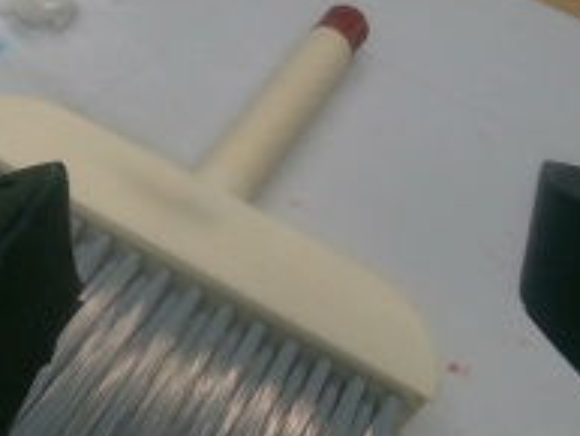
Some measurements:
camera-to-point [190, 154] distance (m): 0.24
distance camera to point [314, 296] (m): 0.18
greater camera distance (point [88, 305], point [401, 121]): point [401, 121]
point [341, 350] z-depth (m): 0.17
point [139, 13] z distance from camera (m): 0.29
